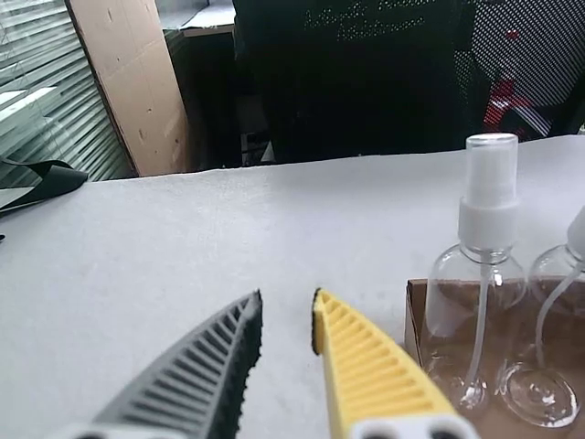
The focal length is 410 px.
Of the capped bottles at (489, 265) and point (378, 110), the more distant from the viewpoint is point (378, 110).
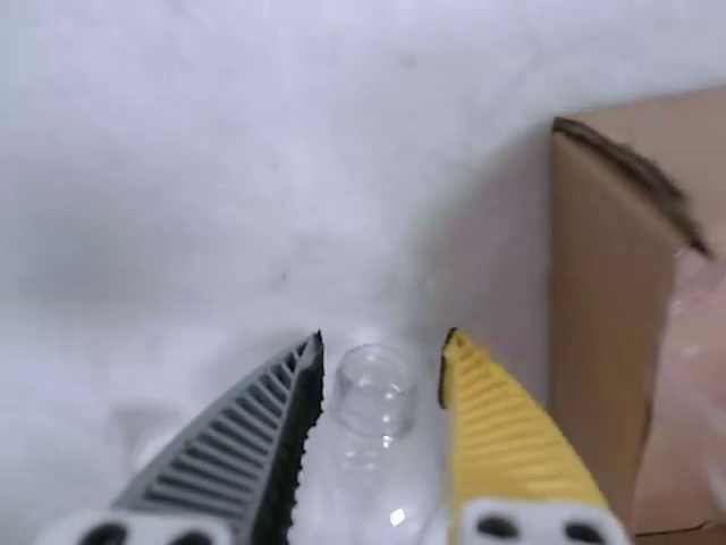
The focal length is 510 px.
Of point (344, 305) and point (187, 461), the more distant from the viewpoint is point (344, 305).
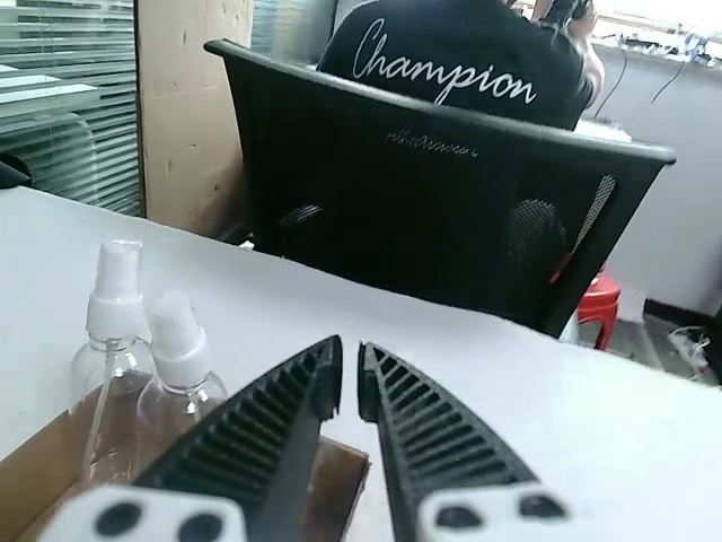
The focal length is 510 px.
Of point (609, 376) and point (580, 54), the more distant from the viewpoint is point (580, 54).
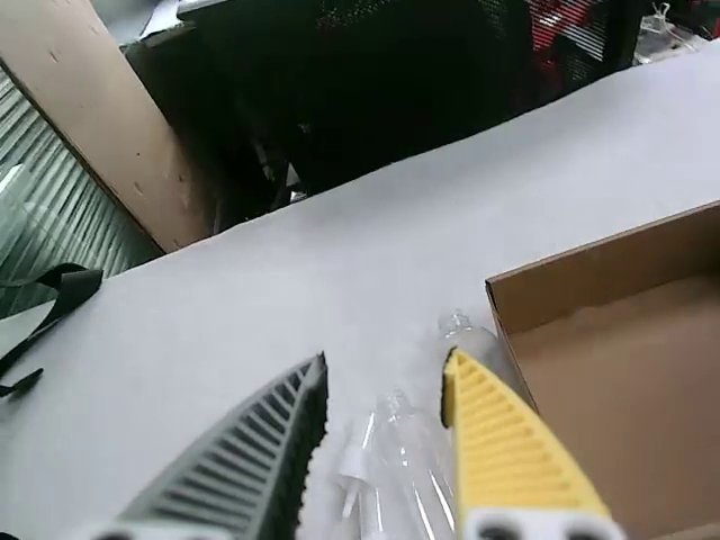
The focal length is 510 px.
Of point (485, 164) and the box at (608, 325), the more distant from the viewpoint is point (485, 164).
